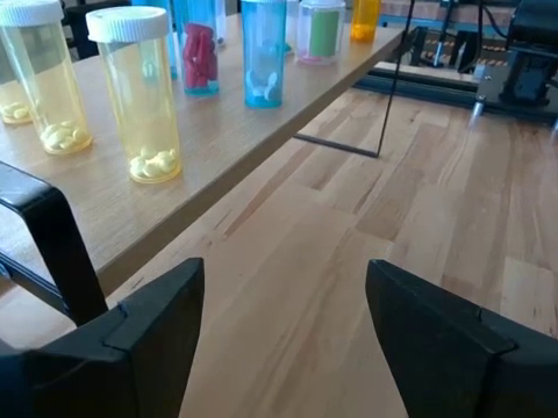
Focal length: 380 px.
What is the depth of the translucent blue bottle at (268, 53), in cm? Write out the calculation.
Physical span ~ 2.2 cm
Opposite edges: (244, 53), (284, 53)
Apparent span = 284 - 244 = 40 px
Depth = focal length * physical span / apparent span = 380 * 2.2 / 40 = 20.9 cm
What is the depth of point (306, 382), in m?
0.239
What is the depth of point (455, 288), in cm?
30.0
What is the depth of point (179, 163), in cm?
16.0
